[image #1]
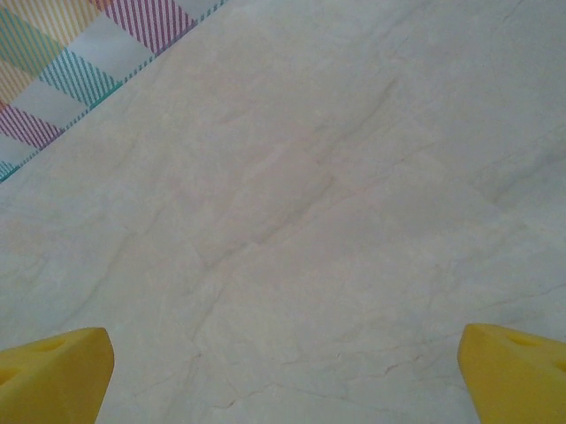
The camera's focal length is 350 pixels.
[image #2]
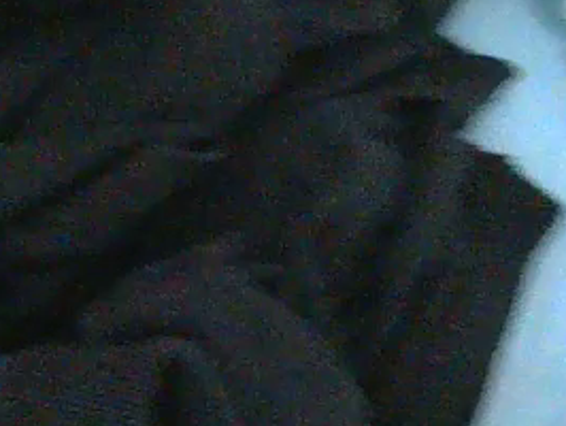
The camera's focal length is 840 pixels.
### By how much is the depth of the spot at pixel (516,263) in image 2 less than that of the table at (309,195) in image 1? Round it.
3 in

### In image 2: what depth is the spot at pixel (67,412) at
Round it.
5 in

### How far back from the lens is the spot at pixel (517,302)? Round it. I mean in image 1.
8 in

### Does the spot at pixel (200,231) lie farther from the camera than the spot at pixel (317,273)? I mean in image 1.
Yep

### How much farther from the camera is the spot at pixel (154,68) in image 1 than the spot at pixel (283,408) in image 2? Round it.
14 in

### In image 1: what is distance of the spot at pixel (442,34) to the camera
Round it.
11 in

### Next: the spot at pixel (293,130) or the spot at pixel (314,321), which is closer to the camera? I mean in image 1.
The spot at pixel (314,321)

